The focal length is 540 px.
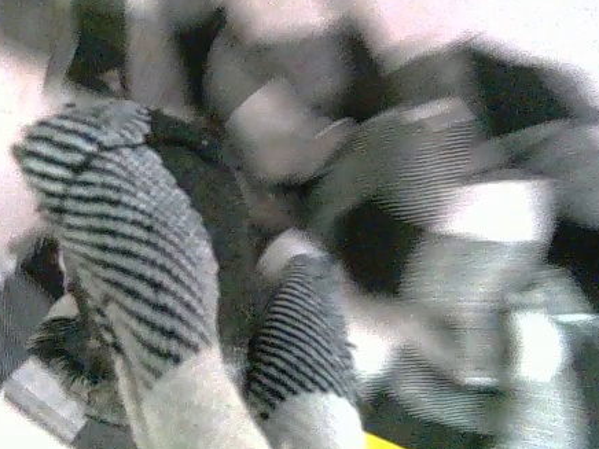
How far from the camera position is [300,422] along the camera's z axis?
70 mm

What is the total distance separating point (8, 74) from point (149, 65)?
5.4 centimetres

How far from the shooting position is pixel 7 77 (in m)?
0.20

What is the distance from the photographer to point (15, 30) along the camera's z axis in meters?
0.20

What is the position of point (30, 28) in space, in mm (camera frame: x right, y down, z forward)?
(-103, -76, 202)

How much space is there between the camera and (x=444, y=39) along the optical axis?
32.3cm

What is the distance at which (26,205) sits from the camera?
0.21 metres

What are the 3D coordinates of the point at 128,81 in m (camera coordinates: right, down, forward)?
(-0.070, -0.059, 0.219)

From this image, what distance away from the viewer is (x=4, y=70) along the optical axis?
0.20 m

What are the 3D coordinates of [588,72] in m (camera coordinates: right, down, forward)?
(0.208, -0.110, 0.400)

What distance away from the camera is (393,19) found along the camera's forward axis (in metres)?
0.30

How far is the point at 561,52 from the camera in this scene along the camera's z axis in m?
0.38

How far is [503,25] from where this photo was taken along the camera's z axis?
34.9 cm
